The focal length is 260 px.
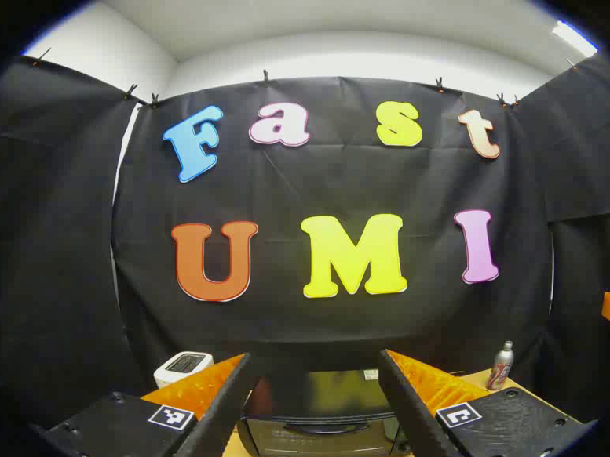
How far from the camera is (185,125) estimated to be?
91.0 centimetres

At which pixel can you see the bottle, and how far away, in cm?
(501,365), 42.0 cm

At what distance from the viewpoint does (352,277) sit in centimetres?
79.7

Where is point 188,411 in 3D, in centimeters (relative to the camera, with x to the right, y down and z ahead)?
(-4.9, 8.0, 6.5)

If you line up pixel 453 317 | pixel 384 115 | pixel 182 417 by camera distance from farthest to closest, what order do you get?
pixel 384 115 → pixel 453 317 → pixel 182 417

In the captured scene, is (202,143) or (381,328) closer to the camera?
(381,328)

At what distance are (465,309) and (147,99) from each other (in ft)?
6.094

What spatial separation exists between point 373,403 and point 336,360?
1.393 ft

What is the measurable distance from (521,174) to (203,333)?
4.658 ft

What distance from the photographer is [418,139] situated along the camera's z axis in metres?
0.860

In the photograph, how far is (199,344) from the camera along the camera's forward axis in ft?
2.438

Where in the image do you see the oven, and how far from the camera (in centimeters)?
[322, 426], 27.4 centimeters

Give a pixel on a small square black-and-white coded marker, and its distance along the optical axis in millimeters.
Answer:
[171,416], 54 millimeters

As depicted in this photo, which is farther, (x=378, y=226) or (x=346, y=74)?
(x=346, y=74)

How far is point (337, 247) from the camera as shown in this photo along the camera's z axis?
0.820m

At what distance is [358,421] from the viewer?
0.899ft

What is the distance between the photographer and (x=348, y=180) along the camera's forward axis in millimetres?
868

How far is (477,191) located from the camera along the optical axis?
0.795 metres

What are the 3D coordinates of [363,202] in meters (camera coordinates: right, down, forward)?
(0.203, -0.105, 0.851)

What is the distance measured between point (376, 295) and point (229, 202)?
2.035 feet
